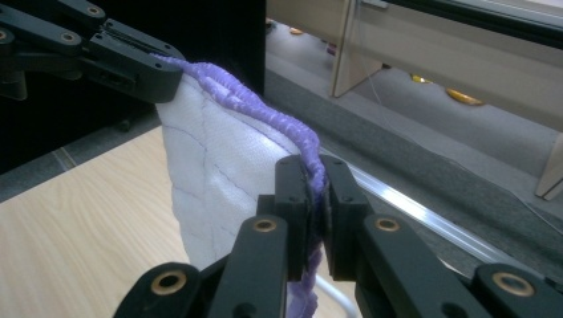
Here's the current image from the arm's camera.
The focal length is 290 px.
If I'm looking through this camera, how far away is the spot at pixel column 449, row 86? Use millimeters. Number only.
1371
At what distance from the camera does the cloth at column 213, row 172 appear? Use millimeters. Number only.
134
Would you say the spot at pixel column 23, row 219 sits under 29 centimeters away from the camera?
Nope.
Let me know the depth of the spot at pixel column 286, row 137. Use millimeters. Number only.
116
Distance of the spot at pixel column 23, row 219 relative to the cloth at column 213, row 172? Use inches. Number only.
20.0
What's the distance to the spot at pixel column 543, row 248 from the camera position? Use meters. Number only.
1.132
